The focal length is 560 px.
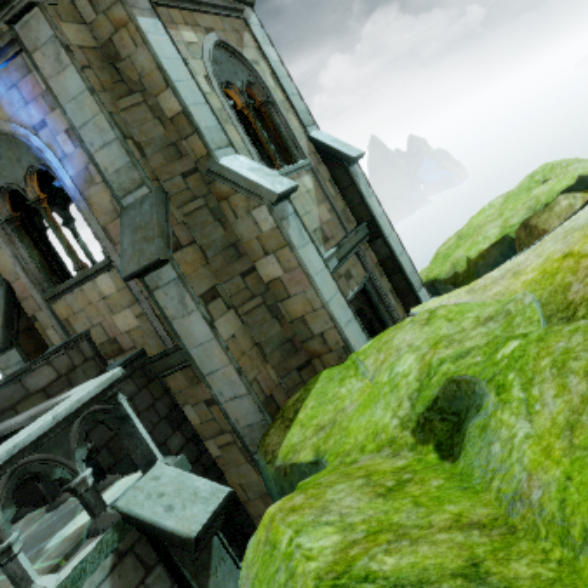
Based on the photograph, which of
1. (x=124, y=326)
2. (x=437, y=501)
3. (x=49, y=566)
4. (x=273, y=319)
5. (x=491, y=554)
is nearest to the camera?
(x=491, y=554)

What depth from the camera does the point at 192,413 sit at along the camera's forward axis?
11.4 m

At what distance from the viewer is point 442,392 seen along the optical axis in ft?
19.0

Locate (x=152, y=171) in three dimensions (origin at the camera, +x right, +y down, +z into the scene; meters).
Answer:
(-2.35, -2.15, 9.96)

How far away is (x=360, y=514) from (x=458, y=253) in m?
11.6

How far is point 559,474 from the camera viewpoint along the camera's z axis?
145 inches

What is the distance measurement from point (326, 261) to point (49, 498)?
5446 millimetres

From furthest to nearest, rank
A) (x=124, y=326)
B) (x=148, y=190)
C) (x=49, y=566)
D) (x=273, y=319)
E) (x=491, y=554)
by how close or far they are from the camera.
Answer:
(x=124, y=326)
(x=273, y=319)
(x=148, y=190)
(x=49, y=566)
(x=491, y=554)

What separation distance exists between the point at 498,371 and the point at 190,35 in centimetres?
911

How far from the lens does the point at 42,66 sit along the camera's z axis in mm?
9769

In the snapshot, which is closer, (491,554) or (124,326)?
(491,554)

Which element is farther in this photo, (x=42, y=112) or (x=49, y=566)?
(x=42, y=112)

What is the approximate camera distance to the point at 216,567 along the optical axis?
22.9 feet

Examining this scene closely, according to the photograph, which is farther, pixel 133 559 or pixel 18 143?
pixel 18 143

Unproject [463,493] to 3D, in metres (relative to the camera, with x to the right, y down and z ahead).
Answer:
(1.44, 1.65, 4.69)

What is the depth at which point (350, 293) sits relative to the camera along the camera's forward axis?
12.1 metres

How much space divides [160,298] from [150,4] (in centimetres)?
524

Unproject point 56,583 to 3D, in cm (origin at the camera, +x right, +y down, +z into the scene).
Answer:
(-207, 258, 587)

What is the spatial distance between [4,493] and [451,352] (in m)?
4.49

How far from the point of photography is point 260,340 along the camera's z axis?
10.5 m

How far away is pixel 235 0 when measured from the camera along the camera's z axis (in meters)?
12.9

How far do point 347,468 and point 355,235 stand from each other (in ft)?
24.8

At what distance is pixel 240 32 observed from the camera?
12604 millimetres
